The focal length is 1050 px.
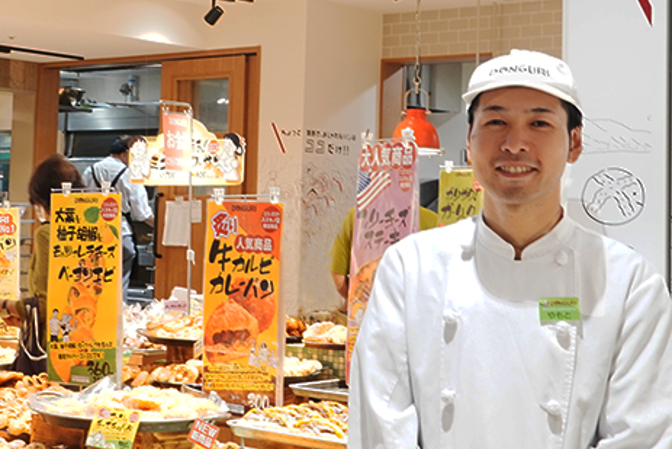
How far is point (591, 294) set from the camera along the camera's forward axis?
197 centimetres

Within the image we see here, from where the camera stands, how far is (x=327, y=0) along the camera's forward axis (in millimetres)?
10015

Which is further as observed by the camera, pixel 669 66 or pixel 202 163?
pixel 202 163

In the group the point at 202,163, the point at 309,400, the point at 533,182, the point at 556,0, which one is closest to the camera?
the point at 533,182

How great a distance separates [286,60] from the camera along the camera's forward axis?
9.96 meters

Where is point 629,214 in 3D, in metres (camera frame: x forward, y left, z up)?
(2.25, -0.63, 0.02)

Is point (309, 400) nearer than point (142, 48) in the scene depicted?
Yes

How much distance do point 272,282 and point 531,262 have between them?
155 cm

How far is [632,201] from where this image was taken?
7.38ft

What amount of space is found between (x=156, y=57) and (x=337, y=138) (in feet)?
7.10

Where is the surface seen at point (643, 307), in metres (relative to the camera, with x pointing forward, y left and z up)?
(1.94, -0.57, -0.15)

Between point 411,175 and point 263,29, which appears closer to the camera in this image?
point 411,175

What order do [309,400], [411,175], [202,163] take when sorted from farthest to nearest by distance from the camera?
[202,163]
[309,400]
[411,175]

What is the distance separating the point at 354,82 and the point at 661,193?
8.25m

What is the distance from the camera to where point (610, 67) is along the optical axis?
89.8 inches

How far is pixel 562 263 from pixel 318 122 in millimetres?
8041

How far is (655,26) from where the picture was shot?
2.23m

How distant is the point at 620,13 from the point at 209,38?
335 inches

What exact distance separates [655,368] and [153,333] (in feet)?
15.0

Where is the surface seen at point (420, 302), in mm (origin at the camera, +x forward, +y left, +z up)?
(2056, -165, -154)

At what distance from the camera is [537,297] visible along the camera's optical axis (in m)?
2.00

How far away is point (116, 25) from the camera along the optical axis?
31.7 feet

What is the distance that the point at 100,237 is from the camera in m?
3.76
